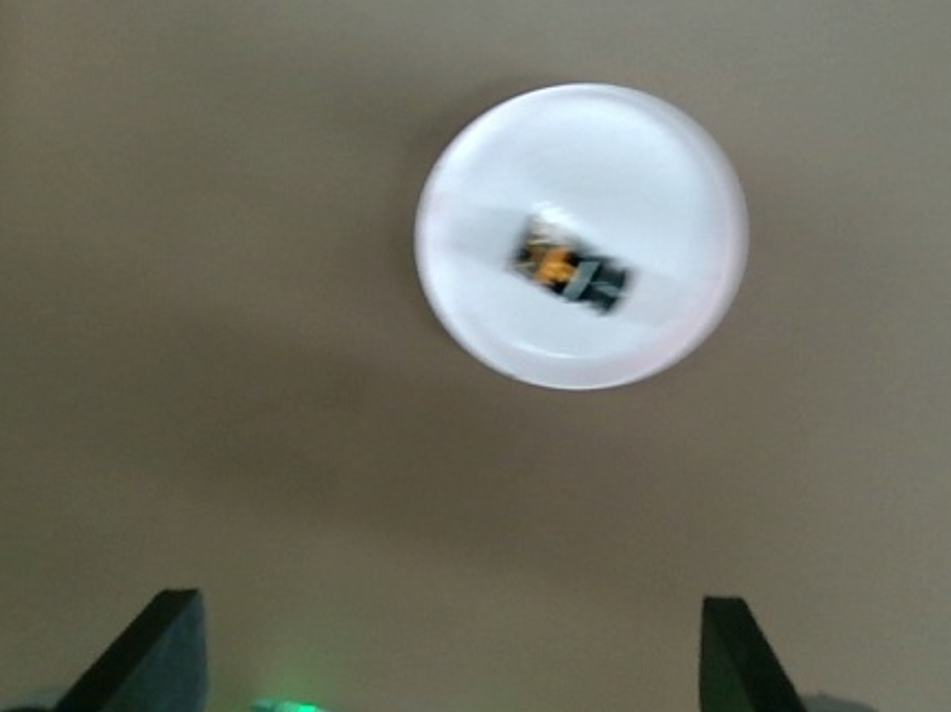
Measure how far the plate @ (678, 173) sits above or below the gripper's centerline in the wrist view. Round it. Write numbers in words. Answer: ten centimetres up
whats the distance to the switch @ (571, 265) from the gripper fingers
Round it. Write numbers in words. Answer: thirty-three centimetres
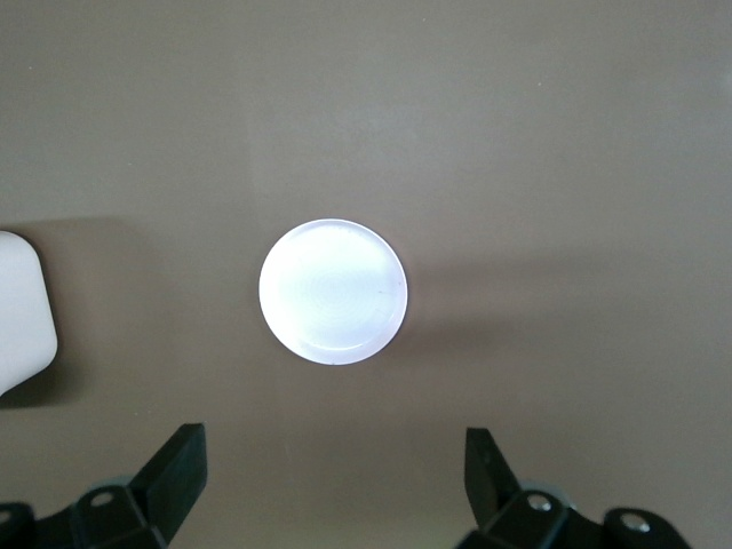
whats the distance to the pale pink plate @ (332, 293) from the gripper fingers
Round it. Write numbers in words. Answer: forty centimetres
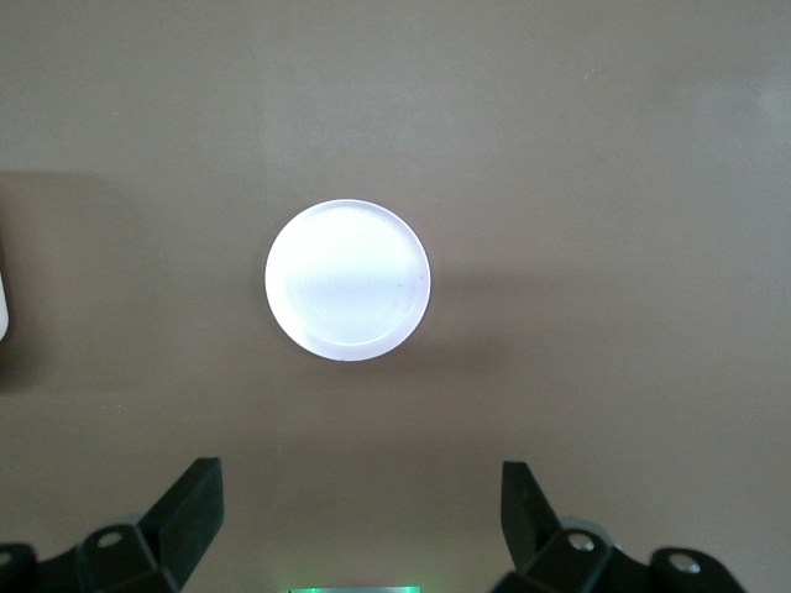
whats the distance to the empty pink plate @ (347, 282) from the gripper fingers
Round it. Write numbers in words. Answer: forty centimetres
